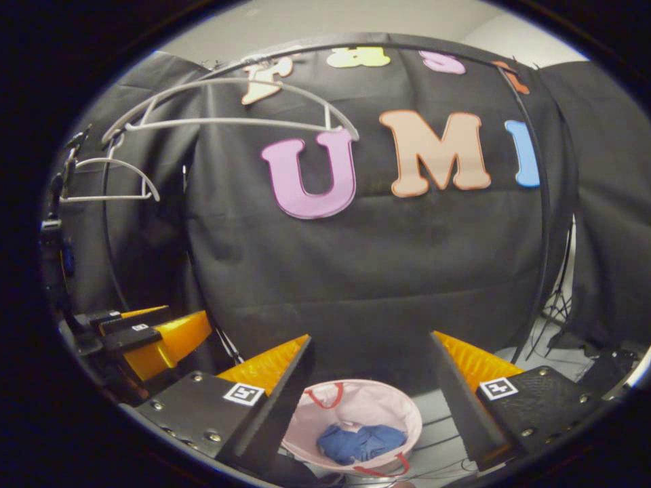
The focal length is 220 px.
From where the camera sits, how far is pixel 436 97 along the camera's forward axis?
49.8 centimetres

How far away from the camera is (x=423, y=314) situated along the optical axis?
608 mm

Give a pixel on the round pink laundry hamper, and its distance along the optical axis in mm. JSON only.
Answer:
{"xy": [367, 400], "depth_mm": 463}

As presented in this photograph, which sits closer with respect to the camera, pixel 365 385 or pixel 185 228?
pixel 365 385

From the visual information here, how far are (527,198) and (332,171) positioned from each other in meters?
0.713

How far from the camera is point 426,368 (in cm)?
65.2

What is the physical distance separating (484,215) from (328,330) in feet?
2.179

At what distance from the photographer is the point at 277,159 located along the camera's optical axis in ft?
2.047

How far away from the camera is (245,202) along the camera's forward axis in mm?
675

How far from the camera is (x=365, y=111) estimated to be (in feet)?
1.772

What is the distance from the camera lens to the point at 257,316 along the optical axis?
2.257ft

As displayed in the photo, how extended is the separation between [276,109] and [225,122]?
173mm

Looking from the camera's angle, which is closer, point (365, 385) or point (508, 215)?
point (365, 385)

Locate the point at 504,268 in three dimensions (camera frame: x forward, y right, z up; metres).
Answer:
(0.566, 0.614, -0.094)

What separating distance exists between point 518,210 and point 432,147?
1.358 feet

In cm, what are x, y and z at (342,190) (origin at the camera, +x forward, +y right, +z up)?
(61.3, 4.4, 17.5)

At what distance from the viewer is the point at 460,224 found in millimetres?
573

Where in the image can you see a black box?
[611,369]

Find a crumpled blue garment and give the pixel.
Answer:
[361,442]
